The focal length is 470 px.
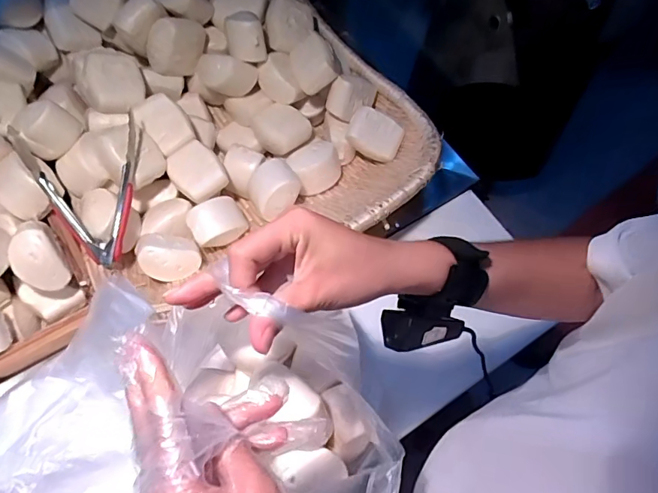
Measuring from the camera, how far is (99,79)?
67.4 cm

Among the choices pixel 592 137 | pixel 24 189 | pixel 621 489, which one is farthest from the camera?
pixel 592 137

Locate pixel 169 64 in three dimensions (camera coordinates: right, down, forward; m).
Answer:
(-0.243, -0.280, 0.724)

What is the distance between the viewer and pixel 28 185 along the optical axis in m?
0.62

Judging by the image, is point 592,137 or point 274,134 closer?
point 274,134

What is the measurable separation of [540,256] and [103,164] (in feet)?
1.87

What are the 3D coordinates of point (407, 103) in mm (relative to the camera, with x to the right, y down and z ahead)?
(124, -224, 724)

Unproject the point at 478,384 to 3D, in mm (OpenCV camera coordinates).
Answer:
(208, 191, 634)

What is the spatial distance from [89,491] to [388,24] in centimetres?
88.5

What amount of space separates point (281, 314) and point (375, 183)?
1.459 ft

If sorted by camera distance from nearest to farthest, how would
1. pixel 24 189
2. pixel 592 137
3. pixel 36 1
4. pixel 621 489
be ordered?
pixel 621 489
pixel 24 189
pixel 36 1
pixel 592 137

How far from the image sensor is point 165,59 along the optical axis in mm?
717

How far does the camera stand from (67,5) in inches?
27.44

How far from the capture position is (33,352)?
61.7cm

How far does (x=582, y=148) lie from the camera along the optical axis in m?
1.37

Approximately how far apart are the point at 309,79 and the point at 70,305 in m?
0.47

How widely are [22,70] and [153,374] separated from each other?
635mm

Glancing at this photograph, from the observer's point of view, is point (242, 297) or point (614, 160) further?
point (614, 160)

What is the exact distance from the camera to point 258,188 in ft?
2.38

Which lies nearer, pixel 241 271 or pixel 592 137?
pixel 241 271

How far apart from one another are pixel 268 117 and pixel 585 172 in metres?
1.18

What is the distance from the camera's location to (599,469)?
27.1cm

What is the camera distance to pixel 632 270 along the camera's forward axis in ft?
1.11
